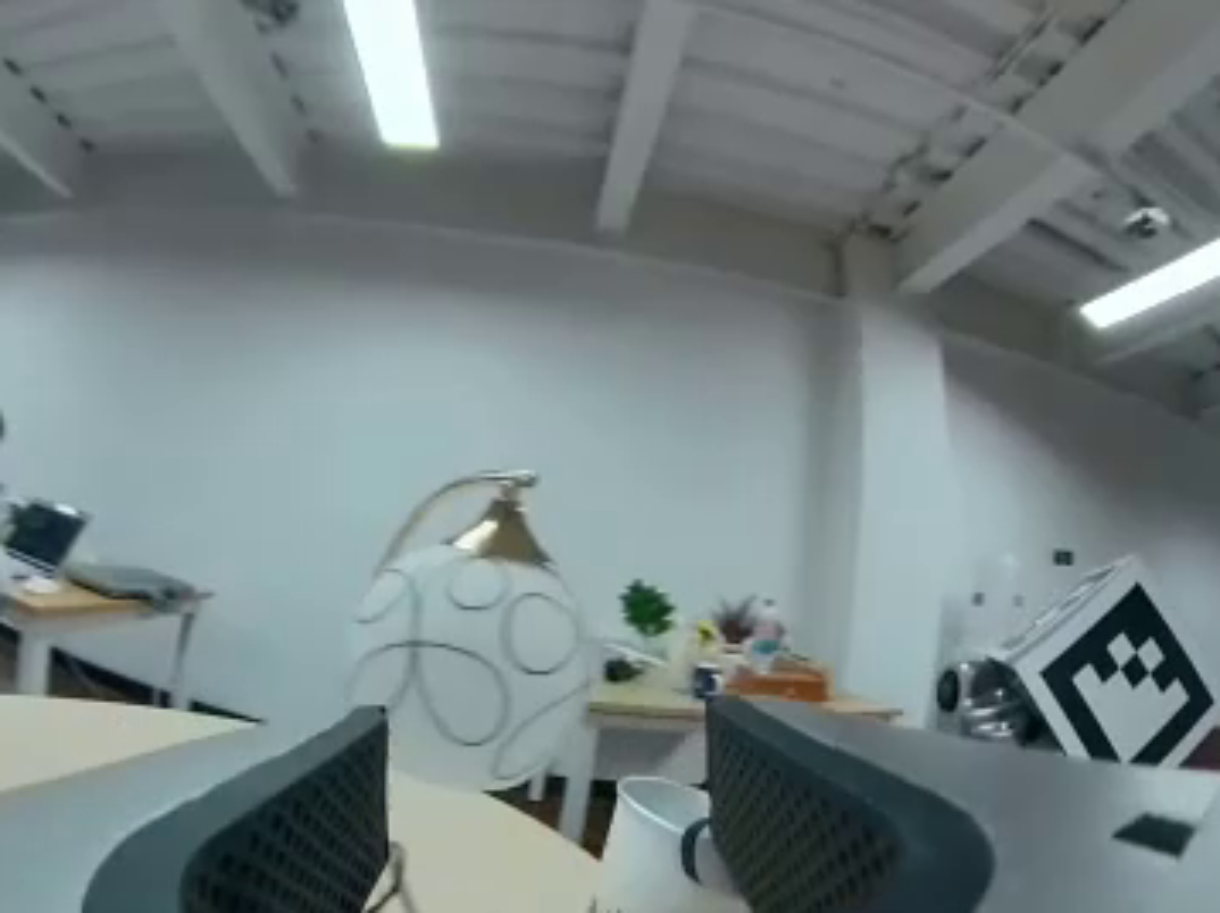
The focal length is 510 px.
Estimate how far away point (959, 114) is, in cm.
165.4
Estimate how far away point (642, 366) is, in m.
2.518
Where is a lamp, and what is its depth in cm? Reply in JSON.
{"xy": [471, 652], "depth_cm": 21.7}
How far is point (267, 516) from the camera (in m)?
2.233
